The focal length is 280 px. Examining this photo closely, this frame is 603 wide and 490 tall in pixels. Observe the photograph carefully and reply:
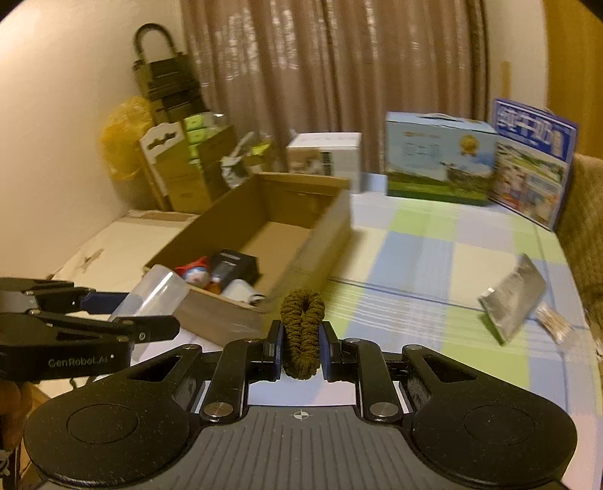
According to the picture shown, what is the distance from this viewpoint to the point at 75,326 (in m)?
0.108

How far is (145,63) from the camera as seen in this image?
1.263 metres

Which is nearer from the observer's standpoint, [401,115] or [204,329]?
[204,329]

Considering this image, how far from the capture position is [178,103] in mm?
1584

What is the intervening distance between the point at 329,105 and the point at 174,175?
924 millimetres

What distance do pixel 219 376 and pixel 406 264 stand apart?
474 mm

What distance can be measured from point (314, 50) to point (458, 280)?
147.1 centimetres

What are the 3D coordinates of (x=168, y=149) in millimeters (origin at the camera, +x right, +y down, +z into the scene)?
(-688, -576, 1255)

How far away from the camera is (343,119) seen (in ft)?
4.749

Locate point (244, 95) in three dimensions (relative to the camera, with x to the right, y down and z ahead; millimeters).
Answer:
(-374, -1082, 1595)

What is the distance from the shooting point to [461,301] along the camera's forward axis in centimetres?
40.8

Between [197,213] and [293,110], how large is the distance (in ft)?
2.844

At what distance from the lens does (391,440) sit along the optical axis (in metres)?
0.047

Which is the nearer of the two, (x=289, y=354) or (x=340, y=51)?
(x=289, y=354)

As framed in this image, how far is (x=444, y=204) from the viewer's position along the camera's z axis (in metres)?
0.633

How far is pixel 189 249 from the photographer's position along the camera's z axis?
45.0 centimetres

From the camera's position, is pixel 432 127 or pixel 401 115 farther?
pixel 401 115
